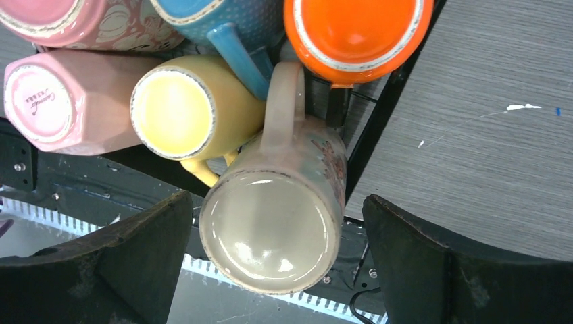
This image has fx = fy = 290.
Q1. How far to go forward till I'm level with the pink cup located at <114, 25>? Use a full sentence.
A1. To be level with the pink cup located at <114, 25>, the gripper must still advance 95 millimeters.

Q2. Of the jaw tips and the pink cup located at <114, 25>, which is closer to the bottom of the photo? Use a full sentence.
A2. The jaw tips are closer to the bottom edge than the pink cup located at <114, 25>.

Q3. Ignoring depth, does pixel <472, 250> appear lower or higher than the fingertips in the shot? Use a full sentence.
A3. Pixel <472, 250> is lower in the shot.

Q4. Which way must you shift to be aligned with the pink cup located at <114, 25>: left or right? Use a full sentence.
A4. To center on the pink cup located at <114, 25>, the arm must translate left.

